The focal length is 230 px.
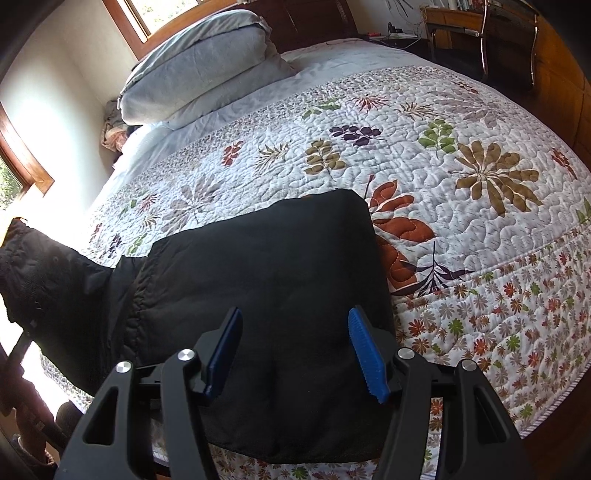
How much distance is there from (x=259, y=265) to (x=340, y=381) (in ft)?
0.326

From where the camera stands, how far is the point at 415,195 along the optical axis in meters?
0.218

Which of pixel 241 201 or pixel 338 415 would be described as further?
pixel 241 201

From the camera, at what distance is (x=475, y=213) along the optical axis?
0.576 ft

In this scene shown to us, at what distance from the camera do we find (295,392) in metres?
0.118

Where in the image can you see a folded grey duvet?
(207, 63)

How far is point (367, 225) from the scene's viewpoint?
6.90 inches

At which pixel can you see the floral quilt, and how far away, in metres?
[462, 155], 0.217 metres

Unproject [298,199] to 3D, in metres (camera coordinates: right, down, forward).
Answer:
(0.003, -0.045, 0.193)

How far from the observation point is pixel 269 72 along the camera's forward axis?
0.692m

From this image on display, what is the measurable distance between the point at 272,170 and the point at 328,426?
341 millimetres

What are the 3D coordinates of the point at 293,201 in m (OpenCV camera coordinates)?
(-0.002, -0.043, 0.192)

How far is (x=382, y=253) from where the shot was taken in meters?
0.200

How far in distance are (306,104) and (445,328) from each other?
1.795 feet

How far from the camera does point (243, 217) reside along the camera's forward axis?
202mm

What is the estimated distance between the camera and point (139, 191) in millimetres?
596

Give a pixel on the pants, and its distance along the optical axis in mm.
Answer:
(259, 266), 167 mm

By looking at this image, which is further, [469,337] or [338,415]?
[469,337]

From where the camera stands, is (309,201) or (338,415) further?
(309,201)

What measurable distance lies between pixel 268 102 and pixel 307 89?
14.2 cm
